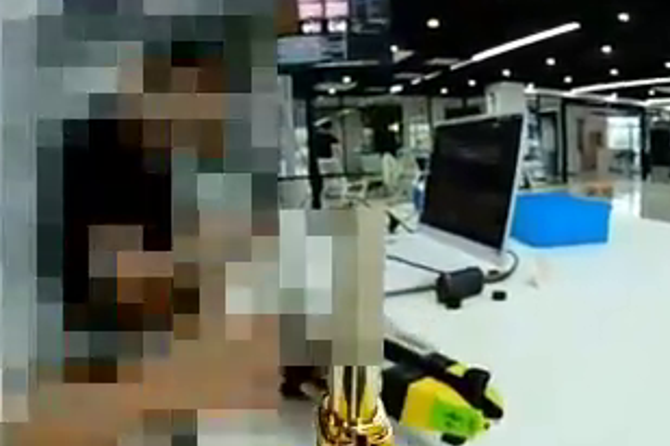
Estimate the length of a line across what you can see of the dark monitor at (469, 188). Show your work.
True size ≈ 21.7 cm
Endpoints: (462, 238), (481, 118)
Size in the image = sqrt((481 - 462)^2 + (238 - 118)^2) = 121 px
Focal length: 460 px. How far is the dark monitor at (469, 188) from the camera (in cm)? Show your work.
Distance = focal length * true size / size in the image = 460 * 21.7 / 121 = 82.5 cm
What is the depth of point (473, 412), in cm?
25.1
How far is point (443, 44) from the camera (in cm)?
506.2
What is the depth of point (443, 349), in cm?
46.2
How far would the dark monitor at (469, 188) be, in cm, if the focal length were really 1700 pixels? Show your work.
Distance = focal length * true size / size in the image = 1700 * 21.7 / 121 = 304.9 cm
